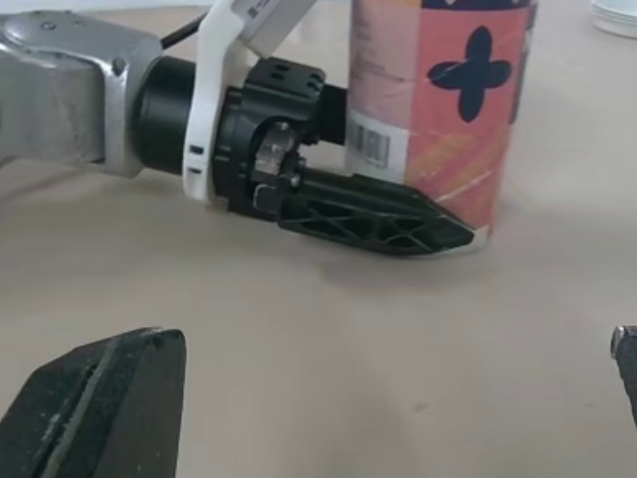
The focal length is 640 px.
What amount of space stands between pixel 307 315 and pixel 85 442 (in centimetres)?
17.0

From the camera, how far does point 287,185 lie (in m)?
0.241

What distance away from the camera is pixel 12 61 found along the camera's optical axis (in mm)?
250

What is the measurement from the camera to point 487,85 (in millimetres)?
221

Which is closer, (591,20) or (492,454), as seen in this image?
(492,454)

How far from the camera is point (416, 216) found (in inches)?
9.38

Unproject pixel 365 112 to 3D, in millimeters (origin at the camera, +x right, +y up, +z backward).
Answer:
(18, 46, -239)

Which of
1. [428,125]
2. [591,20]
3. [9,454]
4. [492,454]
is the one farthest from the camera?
[591,20]

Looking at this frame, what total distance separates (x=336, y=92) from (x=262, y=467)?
6.50 inches

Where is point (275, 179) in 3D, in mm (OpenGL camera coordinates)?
(-16, 22, -241)

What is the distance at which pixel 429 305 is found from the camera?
239 mm

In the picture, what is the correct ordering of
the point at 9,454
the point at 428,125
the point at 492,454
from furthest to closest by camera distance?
the point at 428,125 → the point at 492,454 → the point at 9,454

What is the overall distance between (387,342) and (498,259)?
7.6cm

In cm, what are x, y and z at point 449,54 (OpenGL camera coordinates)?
(4.3, 6.0, -21.3)

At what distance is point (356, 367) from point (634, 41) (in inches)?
20.64

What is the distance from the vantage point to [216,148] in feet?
0.840

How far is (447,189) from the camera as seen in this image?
0.240 metres

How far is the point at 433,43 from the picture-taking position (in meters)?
0.211

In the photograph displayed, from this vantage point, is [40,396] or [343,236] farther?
[343,236]

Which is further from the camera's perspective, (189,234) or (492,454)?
(189,234)

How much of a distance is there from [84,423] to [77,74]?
218 mm

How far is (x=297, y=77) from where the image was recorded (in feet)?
0.861

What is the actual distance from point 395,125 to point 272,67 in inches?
2.46
